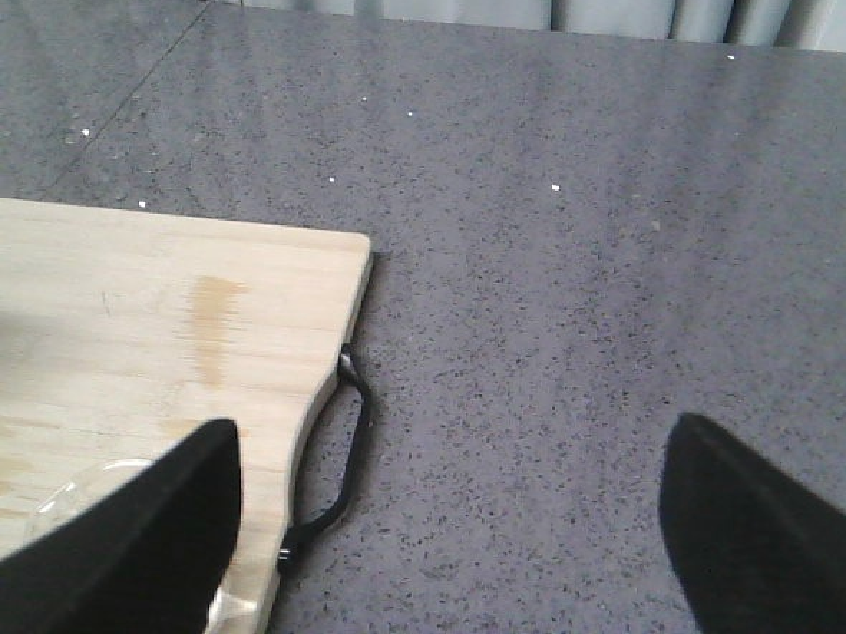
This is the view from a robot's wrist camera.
Quick check: fingertips to the wooden board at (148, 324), along the approach axis, how far?
a) 48.5 cm
b) 22.5 cm
c) 10.4 cm
d) 4.8 cm
b
Quick check: fingertips to the black handle at (301, 534), along the approach axis, how far?
a) 13.0 cm
b) 22.5 cm
c) 38.8 cm
a
Move the jaws to point at the black handle at (301, 534): how far each way?
a) 6.4 cm left / 12.5 cm down
b) 6.4 cm left / 12.5 cm up
c) 6.4 cm right / 12.5 cm down
d) 6.4 cm right / 12.5 cm up
a
How far must I translate sideways so my jaws align with the wooden board?
a) 15.5 cm right
b) 15.5 cm left
b
